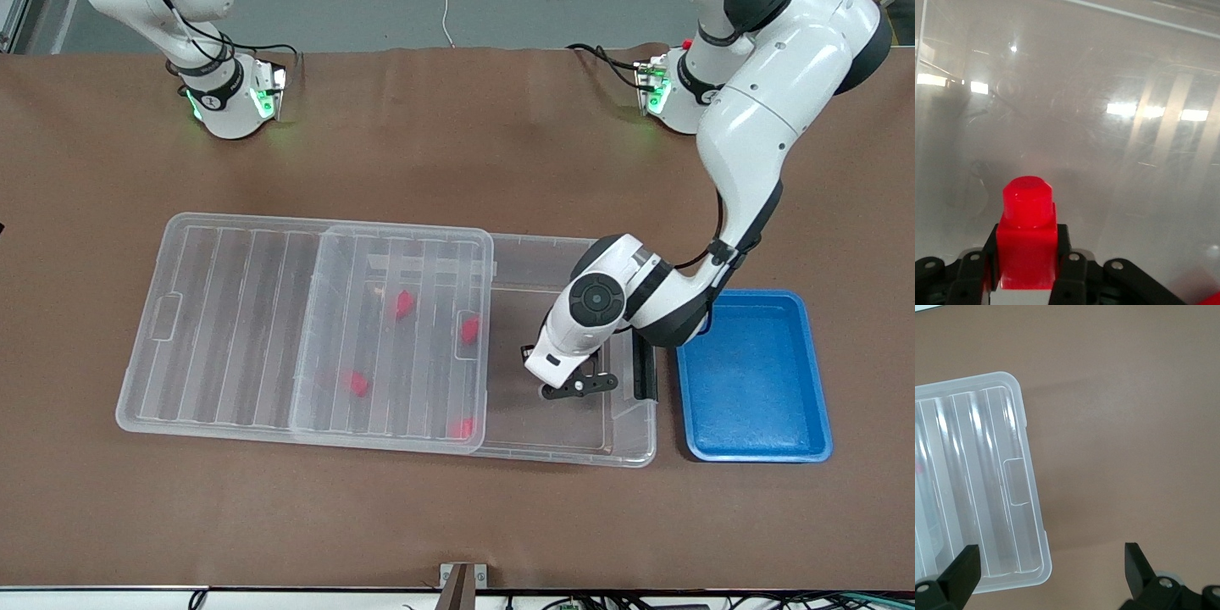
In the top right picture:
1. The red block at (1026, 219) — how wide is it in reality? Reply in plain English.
The red block at (1026, 219) is roughly 1.2 inches across.
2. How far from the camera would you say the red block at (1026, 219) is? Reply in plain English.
Along the camera's viewing axis, the red block at (1026, 219) is 4.8 inches out.
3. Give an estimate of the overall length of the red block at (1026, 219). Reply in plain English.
Based on the photo, the length of the red block at (1026, 219) is estimated at 2.3 inches.
